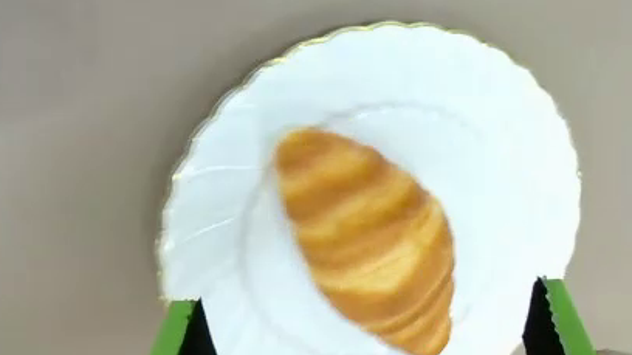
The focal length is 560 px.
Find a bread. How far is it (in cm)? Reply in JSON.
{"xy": [374, 234], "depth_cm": 23.8}
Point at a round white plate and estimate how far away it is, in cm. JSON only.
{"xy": [422, 92], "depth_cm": 25.7}
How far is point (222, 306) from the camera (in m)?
0.268
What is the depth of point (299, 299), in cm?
27.8
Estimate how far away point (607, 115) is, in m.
0.297
